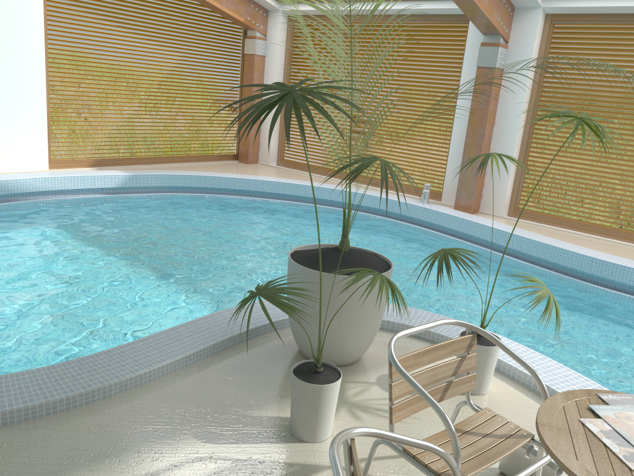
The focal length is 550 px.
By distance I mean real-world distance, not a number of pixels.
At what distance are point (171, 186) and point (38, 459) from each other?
7171 millimetres

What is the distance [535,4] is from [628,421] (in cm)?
740

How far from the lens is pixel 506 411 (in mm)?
3105

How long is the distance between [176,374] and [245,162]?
8.73 metres

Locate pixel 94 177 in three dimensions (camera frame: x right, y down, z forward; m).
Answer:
(-3.38, -0.92, 8.33)

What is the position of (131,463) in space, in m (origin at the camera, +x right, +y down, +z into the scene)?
(-0.81, 0.99, 2.40)

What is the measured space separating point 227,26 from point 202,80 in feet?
4.17

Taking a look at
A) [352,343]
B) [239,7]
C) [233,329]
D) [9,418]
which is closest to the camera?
[9,418]

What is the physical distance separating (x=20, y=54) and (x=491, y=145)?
7.10 metres

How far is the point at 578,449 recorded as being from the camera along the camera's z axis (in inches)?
62.7

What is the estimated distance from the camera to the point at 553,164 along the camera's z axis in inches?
331

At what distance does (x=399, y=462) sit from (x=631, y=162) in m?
6.91

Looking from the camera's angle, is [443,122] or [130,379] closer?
[130,379]

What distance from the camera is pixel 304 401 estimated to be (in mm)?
2601

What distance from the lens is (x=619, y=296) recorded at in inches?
242

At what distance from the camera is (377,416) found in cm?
294

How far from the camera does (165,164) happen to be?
10271 mm

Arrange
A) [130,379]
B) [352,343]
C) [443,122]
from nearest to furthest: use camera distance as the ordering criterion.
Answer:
1. [130,379]
2. [352,343]
3. [443,122]

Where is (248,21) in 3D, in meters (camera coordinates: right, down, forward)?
(-1.32, -4.17, 10.59)

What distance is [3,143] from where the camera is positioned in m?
8.02

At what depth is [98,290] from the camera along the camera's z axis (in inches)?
192

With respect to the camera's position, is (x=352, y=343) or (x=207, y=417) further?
(x=352, y=343)

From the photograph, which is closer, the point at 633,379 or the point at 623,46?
the point at 633,379
